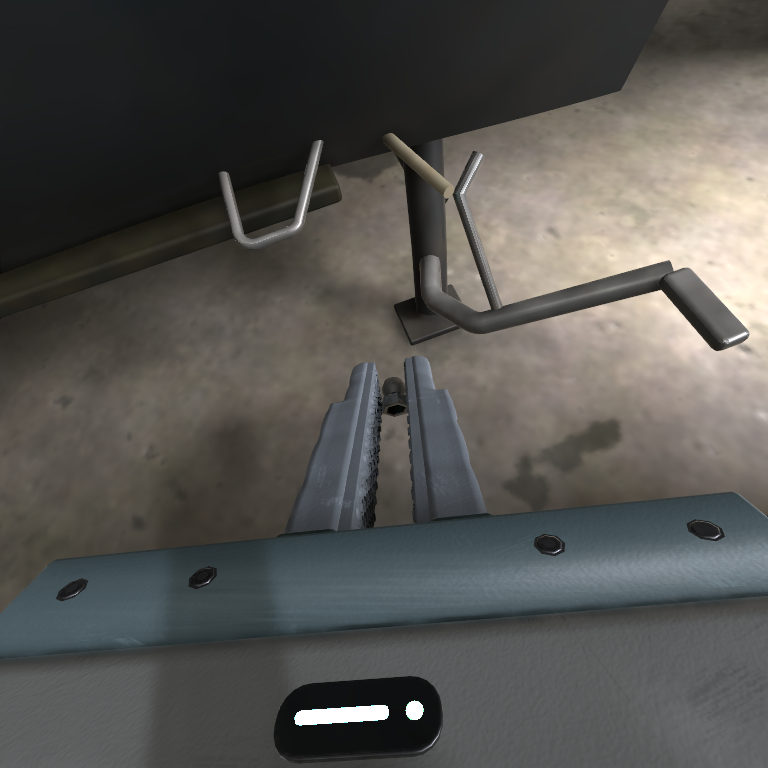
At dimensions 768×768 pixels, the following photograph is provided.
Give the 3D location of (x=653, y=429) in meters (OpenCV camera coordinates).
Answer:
(0.157, 0.026, 0.245)

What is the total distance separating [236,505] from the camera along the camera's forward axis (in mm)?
255

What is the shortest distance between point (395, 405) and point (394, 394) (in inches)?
0.43

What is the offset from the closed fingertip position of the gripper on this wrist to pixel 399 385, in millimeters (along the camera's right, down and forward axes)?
(3, 2, -2)

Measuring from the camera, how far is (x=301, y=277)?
1.079ft

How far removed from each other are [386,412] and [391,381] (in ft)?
0.05

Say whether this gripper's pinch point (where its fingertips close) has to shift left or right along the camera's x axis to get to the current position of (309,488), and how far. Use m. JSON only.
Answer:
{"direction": "left", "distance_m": 0.024}

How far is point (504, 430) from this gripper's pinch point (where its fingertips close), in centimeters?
8.8

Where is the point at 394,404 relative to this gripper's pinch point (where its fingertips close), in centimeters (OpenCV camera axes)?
(0.1, 1.1, -0.8)

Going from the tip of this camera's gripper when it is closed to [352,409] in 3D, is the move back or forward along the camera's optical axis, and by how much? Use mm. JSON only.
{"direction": "back", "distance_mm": 55}

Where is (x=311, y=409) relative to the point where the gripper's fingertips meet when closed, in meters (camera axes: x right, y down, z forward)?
(-0.052, 0.018, 0.069)

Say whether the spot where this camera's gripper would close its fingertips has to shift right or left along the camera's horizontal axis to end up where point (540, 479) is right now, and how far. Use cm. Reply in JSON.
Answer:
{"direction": "right", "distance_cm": 8.5}

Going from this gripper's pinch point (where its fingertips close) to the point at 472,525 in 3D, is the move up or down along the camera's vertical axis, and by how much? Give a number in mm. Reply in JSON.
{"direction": "down", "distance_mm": 26}

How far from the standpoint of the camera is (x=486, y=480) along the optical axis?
244 millimetres

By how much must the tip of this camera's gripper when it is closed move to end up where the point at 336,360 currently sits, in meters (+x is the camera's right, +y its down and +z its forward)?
(-0.037, -0.015, 0.083)

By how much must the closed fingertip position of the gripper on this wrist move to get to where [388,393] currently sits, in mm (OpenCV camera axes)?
(-2, 6, -2)

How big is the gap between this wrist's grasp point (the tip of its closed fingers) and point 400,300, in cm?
11.7

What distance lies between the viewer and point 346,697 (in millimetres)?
49

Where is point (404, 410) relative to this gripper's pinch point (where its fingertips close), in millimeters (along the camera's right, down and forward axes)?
(6, 14, -2)
